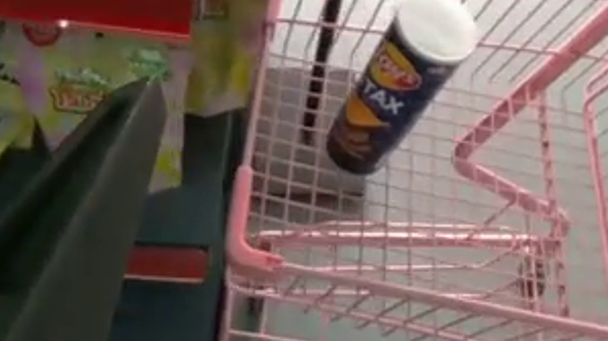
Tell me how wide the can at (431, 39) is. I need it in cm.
5.9 cm
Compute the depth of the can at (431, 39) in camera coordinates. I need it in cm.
51.9 cm
